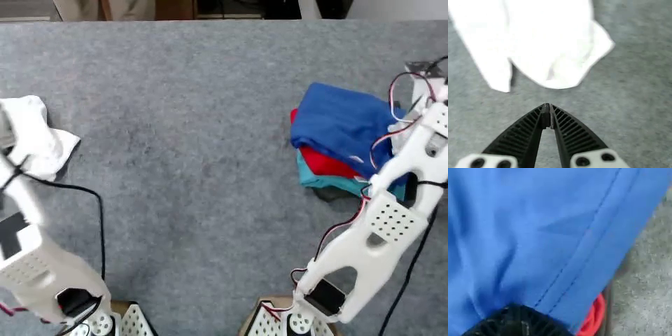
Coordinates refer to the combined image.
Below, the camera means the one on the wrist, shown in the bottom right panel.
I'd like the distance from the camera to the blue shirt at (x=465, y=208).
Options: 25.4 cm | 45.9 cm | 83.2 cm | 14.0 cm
14.0 cm
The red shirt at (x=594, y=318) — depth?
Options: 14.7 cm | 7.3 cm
14.7 cm
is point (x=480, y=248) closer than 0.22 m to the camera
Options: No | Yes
Yes
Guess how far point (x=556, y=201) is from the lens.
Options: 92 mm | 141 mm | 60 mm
141 mm
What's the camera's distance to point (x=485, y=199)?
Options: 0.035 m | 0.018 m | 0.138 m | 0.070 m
0.138 m
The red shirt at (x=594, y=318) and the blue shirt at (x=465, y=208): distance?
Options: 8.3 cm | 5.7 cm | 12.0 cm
8.3 cm
